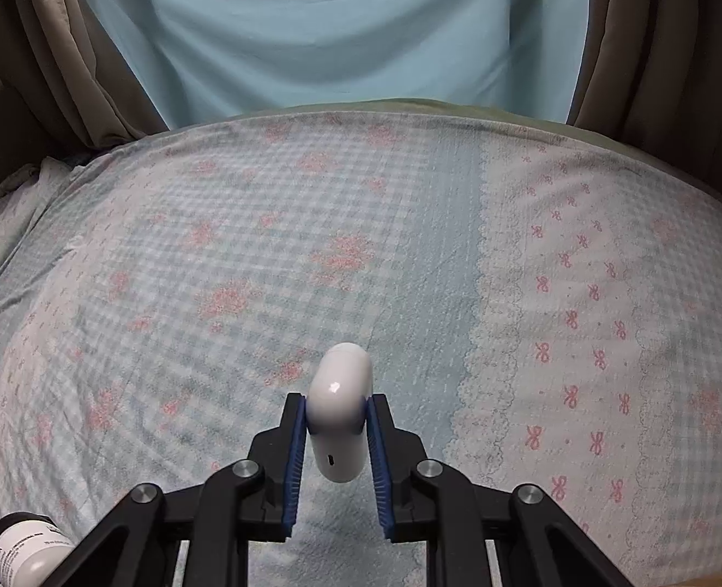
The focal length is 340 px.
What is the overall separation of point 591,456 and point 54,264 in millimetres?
710

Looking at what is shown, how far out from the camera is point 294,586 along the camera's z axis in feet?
0.457

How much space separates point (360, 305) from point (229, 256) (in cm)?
14.3

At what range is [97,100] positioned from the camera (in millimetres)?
548

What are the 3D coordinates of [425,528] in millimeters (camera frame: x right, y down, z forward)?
(16, 55, 64)

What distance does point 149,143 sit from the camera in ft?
1.805

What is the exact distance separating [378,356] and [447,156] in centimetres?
25.5

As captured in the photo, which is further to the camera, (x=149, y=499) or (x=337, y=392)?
(x=337, y=392)

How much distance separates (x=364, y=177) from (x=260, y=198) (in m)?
0.116

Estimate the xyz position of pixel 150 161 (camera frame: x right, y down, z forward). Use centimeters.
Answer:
(-37.5, -25.0, 48.8)

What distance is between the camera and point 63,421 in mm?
213

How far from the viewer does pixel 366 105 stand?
18.58 inches

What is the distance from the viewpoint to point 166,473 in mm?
187

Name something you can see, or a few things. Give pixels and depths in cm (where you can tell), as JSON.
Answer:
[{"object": "light blue drape", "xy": [334, 29]}, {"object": "jar", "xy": [28, 553]}, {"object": "white earbud case", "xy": [339, 411], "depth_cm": 10.5}]

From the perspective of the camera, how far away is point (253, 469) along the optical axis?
0.072 m

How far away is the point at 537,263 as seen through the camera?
0.254 metres

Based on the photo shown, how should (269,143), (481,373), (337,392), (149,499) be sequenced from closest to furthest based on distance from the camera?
(149,499), (337,392), (481,373), (269,143)

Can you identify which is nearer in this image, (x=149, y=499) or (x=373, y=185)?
(x=149, y=499)
